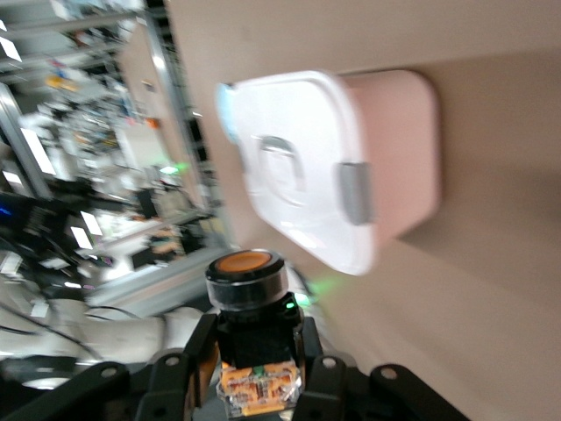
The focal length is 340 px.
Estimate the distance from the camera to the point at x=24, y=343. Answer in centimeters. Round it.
66 cm or so.
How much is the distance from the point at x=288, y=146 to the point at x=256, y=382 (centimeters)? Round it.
approx 32 cm
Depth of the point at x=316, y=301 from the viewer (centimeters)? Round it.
96 cm from the camera.
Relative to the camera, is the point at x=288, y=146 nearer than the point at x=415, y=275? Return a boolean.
True
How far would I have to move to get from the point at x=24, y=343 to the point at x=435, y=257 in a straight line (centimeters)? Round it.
Straight line: 77 cm.
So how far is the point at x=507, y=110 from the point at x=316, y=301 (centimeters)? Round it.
approx 74 cm
